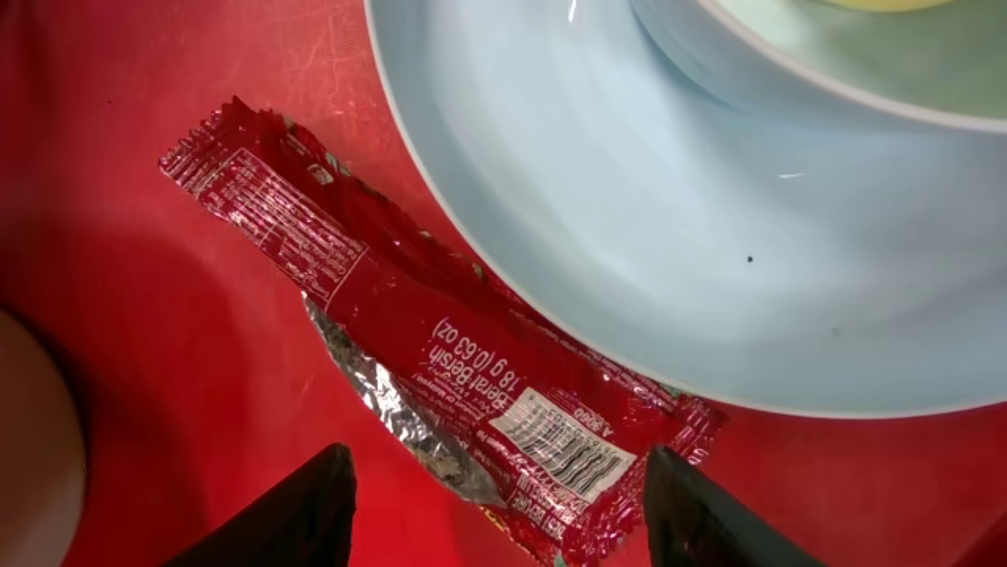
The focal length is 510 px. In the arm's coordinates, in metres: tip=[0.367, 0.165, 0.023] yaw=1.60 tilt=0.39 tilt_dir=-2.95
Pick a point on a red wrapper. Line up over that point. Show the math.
Red wrapper: at (554, 416)
Spot straight below the gripper: (503, 434)
Offset right in the image ≈ 0.011 m
Offset up in the image ≈ 0.005 m
Image right, in the arm's axes = (cos(yaw), sin(yaw)) = (cos(1.60), sin(1.60)) = (-0.029, 1.000)
Image up, in the arm's axes = (-sin(yaw), cos(yaw)) = (-1.000, -0.029)
Move = offset right · image right + offset up · image up = 0.011 · (-0.029, 1.000) + 0.005 · (-1.000, -0.029) = (-0.005, 0.011) m
New position = tip + move = (0.367, 0.165) + (-0.005, 0.011) = (0.362, 0.176) m
Distance to move = √((-0.005)² + 0.011²) = 0.012 m
Lined up before moving (within 0.02 m)? 0.012 < 0.02, so yes
